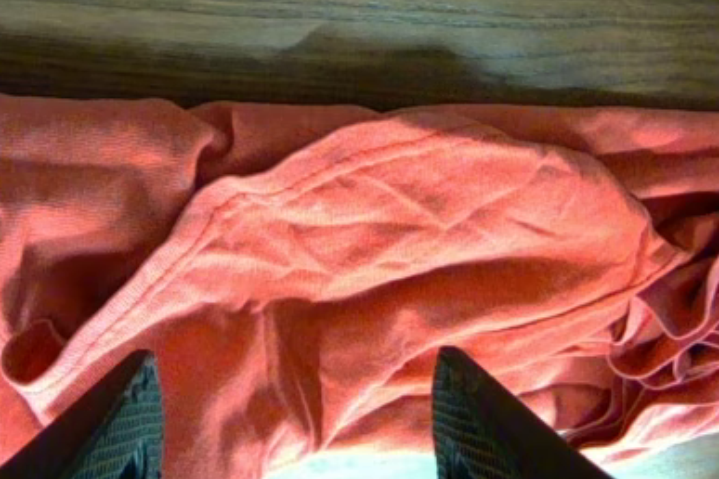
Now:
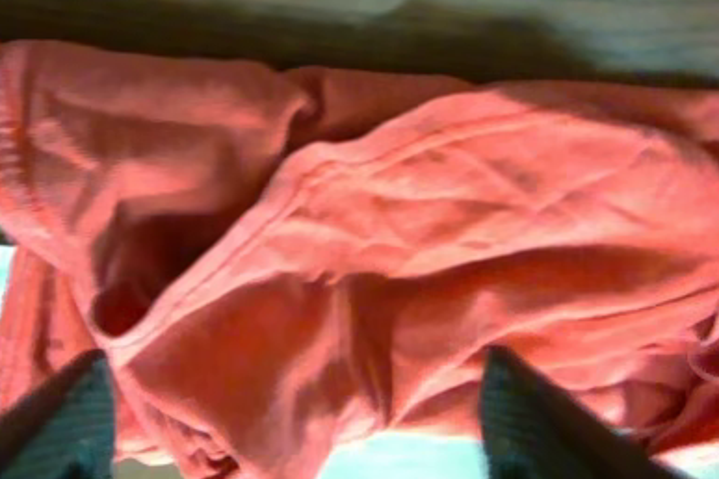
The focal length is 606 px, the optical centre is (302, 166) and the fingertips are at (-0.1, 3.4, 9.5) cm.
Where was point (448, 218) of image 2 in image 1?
[363, 241]
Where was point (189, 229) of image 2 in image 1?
[102, 269]
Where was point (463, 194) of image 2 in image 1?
[376, 217]
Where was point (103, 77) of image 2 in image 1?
[5, 122]
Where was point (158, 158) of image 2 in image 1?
[65, 201]
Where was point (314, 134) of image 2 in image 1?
[223, 169]
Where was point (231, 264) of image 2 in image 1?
[146, 301]
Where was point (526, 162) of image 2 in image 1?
[433, 184]
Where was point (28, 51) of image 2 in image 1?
out of view
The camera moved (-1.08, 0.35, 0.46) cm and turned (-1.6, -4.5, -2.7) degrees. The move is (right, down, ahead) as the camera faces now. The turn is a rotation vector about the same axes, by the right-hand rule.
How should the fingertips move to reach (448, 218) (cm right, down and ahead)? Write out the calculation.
Match in image 1: (363, 241)
Lens distortion: small
Corrected for the turn = (363, 241) rotated by (1.6, 4.5, 2.7) degrees = (408, 229)
Disparity in x = 408 - 448 = -40 px
Pixels from centre = 408 - 302 = 106 px
Depth = (focal length · move right - pixels from centre · move ahead) / disparity = (606 · (-1.08) - 106 · 0.46) / (-40) = (-654.48 - 48.76) / (-40) = -703.24 / (-40) = 17.6 cm
Right of the camera = (x - centre x) · depth / focal length = (448 - 302) · 17.6 / 606 = 4.2 cm
Down from the camera = (y - centre y) · depth / focal length = (218 - 166) · 17.6 / 606 = 1.5 cm
From the fingertips = (right, down, depth) - fingertips = (4.2, 1.5, 17.6) - (-0.1, 3.4, 9.5) = (4.3, -1.9, 8.1) cm
Between the fingers? no
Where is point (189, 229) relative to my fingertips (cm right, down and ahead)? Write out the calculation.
Match in image 1: (102, 269)
Lens distortion: small
Corrected for the turn = (102, 269) rotated by (1.6, 4.5, 2.7) degrees = (150, 241)
Disparity in x = 150 - 189 = -39 px
Pixels from centre = 150 - 302 = -152 px
Depth = (focal length · move right - pixels from centre · move ahead) / disparity = (606 · (-1.08) - (-152) · 0.46) / (-39) = (-654.48 - (-69.92)) / (-39) = -584.56 / (-39) = 15.0 cm
Right of the camera = (x - centre x) · depth / focal length = (189 - 302) · 15.0 / 606 = -2.8 cm
Down from the camera = (y - centre y) · depth / focal length = (229 - 166) · 15.0 / 606 = 1.6 cm
From the fingertips = (right, down, depth) - fingertips = (-2.8, 1.6, 15.0) - (-0.1, 3.4, 9.5) = (-2.7, -1.8, 5.5) cm
Between the fingers? no
